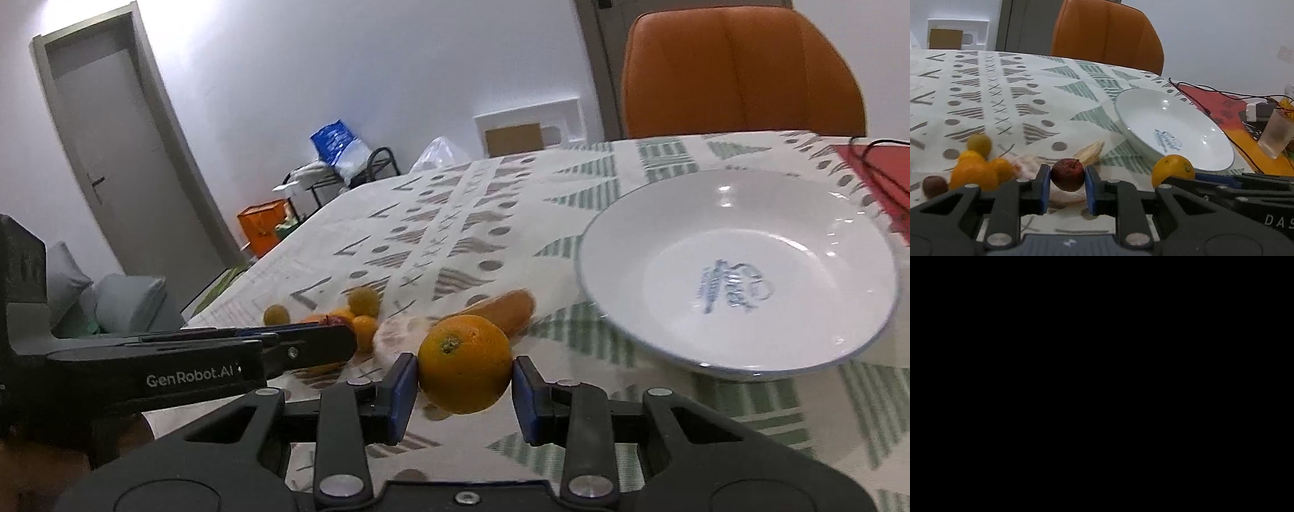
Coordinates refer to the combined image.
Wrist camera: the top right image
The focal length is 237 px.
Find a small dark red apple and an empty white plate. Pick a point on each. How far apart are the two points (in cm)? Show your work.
Small dark red apple: pixel (1067, 174), depth ~ 13.7 cm
Empty white plate: pixel (1173, 125), depth ~ 39.2 cm
Difference across the image ~ 18.7 cm
Depth difference = 39.2 - 13.7 = 25.5 cm
Straight-line distance = sqrt(difference across the image**2 + depth difference**2) = sqrt(18.7**2 + 25.5**2) = 31.6 cm
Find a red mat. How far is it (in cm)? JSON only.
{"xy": [1207, 100], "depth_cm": 62.0}
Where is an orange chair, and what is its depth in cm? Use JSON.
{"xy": [1107, 33], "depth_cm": 84.3}
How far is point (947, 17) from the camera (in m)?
1.418
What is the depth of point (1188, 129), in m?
0.384
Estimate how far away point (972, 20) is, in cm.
147.0
